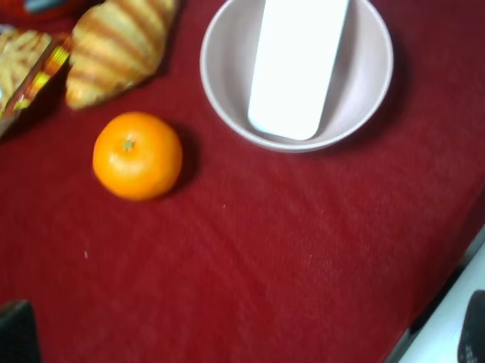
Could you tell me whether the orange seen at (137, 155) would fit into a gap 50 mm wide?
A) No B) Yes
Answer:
A)
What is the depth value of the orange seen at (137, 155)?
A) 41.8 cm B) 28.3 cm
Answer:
A)
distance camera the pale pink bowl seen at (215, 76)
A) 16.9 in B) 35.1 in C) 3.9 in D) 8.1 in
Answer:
A)
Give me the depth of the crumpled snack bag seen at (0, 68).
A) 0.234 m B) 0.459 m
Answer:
B)
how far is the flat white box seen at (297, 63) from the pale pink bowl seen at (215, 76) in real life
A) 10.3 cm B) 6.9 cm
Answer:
B)
